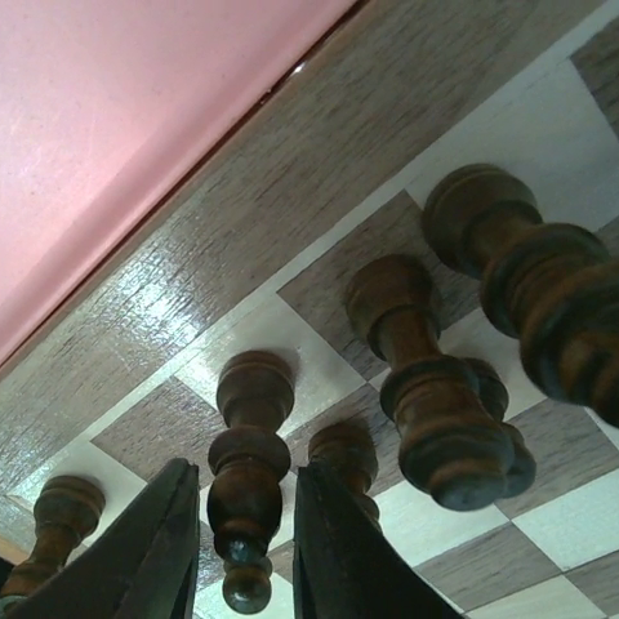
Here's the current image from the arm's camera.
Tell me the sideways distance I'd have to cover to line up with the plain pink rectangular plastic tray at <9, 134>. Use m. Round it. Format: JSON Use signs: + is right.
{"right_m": -0.05}
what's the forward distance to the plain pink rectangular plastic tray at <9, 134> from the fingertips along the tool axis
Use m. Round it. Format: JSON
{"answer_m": 0.04}
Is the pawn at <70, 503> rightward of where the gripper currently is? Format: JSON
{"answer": false}
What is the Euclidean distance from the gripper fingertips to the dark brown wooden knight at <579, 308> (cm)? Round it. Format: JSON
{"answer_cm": 7}
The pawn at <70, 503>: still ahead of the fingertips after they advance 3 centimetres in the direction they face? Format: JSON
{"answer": false}
